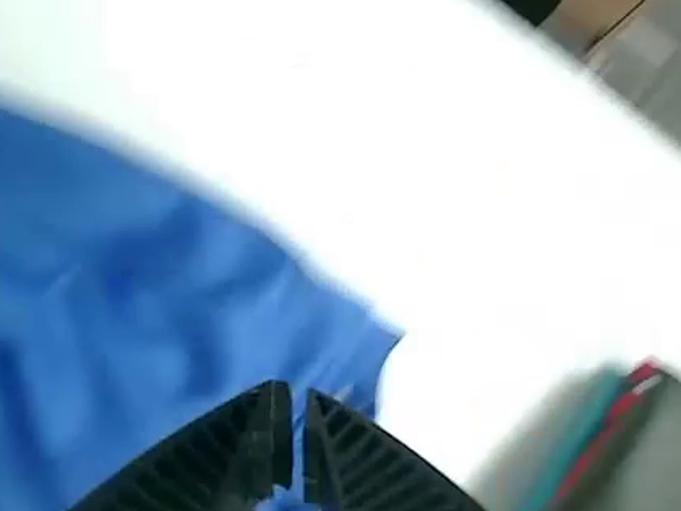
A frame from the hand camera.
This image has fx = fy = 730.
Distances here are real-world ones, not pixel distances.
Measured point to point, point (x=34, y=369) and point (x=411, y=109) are 211 mm apart.
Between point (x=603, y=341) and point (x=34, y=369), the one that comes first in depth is point (x=34, y=369).
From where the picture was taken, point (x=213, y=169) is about 335 mm away.
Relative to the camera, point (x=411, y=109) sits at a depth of 368 mm.
